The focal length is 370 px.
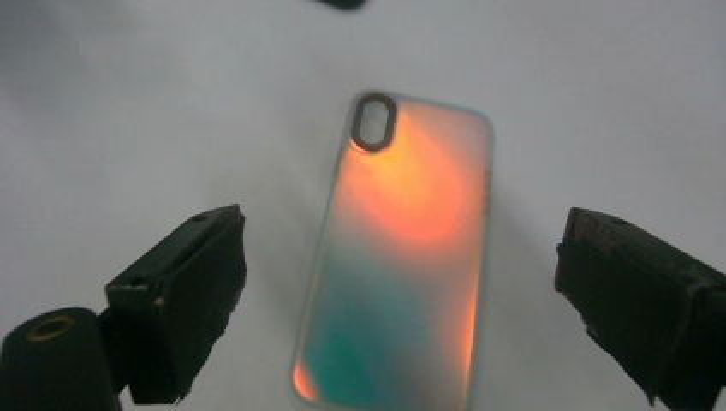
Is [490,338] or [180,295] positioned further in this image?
[490,338]

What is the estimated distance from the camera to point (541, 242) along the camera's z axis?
0.180 m

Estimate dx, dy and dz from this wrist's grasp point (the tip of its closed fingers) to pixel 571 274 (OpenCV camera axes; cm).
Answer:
(3.6, 0.9, -3.2)

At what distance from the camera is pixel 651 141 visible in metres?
0.203

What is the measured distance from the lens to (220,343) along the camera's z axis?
6.08 inches

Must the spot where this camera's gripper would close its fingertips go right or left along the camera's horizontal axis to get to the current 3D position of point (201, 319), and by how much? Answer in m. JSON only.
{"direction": "left", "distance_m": 0.039}

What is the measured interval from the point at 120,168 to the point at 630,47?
289 mm

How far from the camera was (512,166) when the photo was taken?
0.190 meters

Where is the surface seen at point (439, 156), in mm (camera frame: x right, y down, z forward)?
(39, -24, 187)

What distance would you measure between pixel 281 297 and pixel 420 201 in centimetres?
7.8

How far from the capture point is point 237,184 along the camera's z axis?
174mm

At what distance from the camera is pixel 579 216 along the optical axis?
78 millimetres

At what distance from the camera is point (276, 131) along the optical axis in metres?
0.184

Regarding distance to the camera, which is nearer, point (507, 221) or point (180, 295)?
point (180, 295)

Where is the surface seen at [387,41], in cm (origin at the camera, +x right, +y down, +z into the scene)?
(1.4, -9.0, 20.6)

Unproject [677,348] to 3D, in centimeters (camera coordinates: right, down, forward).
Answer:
(5.1, 2.3, 6.0)

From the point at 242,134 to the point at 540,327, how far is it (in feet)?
0.545

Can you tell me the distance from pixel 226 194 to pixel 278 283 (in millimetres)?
48

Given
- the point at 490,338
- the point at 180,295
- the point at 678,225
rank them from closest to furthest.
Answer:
the point at 180,295
the point at 490,338
the point at 678,225

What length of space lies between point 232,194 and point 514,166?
140mm

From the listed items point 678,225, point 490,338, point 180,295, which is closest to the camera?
point 180,295

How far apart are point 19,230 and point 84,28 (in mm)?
106

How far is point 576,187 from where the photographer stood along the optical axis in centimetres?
19.0

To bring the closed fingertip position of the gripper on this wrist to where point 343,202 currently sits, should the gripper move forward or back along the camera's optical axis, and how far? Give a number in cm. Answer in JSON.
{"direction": "forward", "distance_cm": 6.4}

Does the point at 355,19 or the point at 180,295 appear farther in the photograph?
the point at 355,19

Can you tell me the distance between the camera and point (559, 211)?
0.608ft

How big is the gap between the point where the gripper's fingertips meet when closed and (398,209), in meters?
0.066
